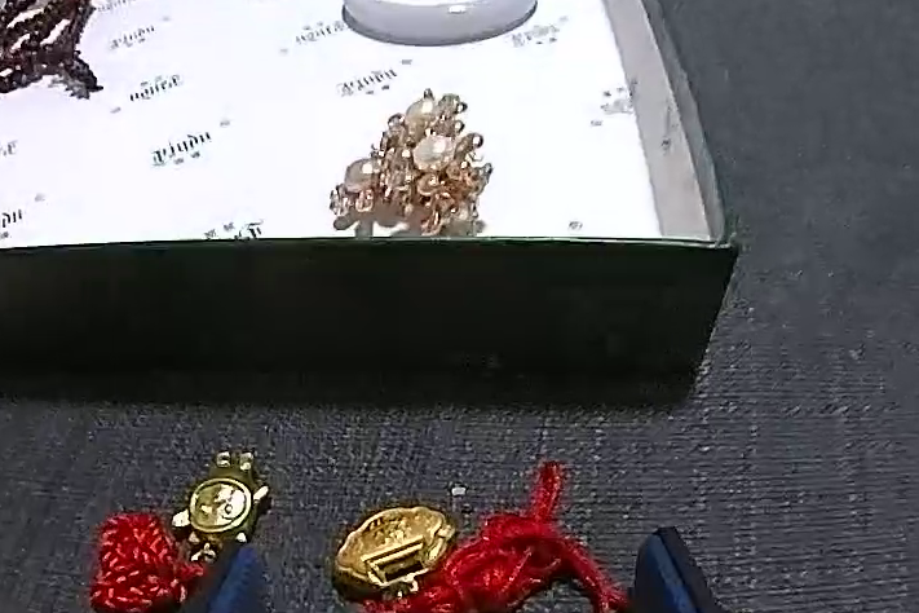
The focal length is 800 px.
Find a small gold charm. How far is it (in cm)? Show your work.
Location: (393, 543)
Edges: (352, 596), (427, 508)
Size in pixels = √((427 - 352)² + (596 - 508)²) = 116 px
Physical size ≈ 1.9 cm
Distance = focal length · physical size / size in pixels = 800 · 1.9 / 116 = 13.1 cm
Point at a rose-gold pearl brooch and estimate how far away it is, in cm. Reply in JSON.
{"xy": [423, 176], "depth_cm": 17.2}
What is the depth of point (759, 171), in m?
0.201
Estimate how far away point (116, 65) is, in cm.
25.1
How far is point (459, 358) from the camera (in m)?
0.153
